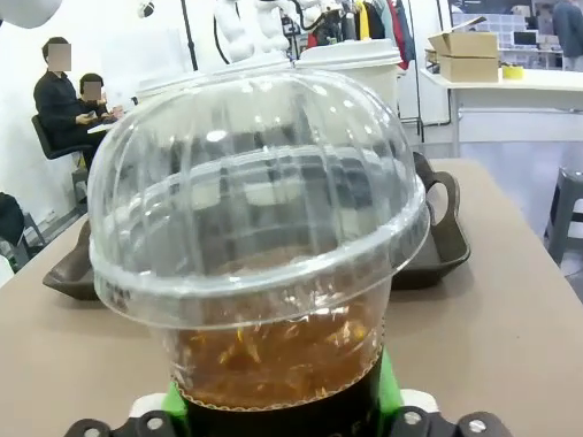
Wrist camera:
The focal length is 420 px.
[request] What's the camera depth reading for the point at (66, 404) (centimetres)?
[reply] 23.7 cm
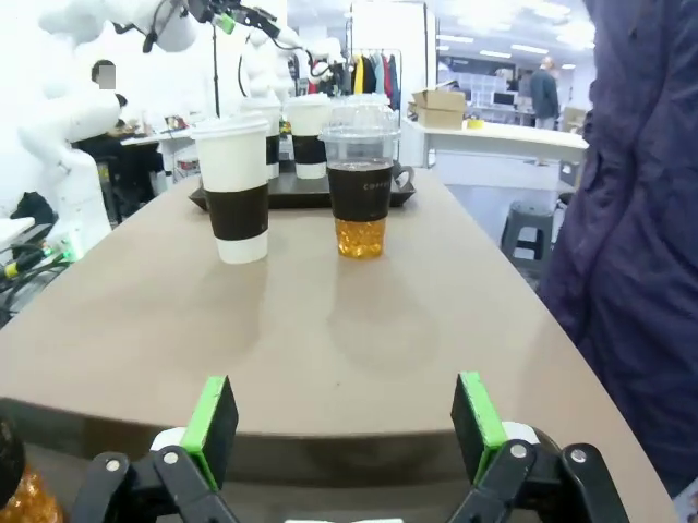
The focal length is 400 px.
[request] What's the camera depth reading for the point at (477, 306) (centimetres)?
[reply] 36.8 cm
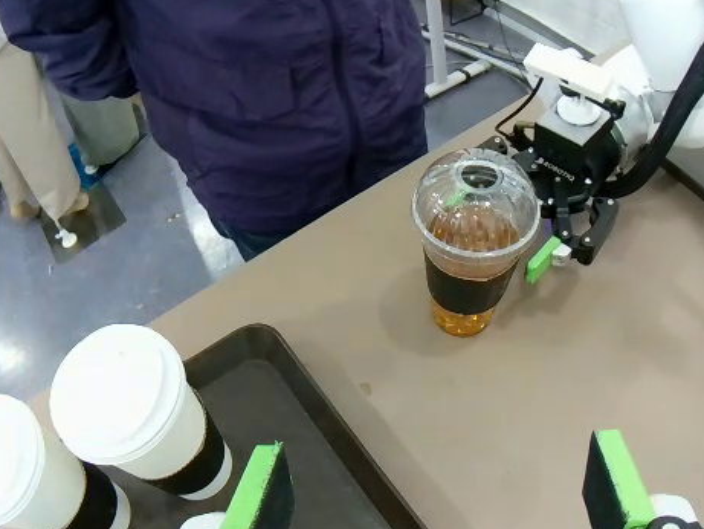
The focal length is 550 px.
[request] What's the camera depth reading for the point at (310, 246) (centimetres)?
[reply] 56.8 cm
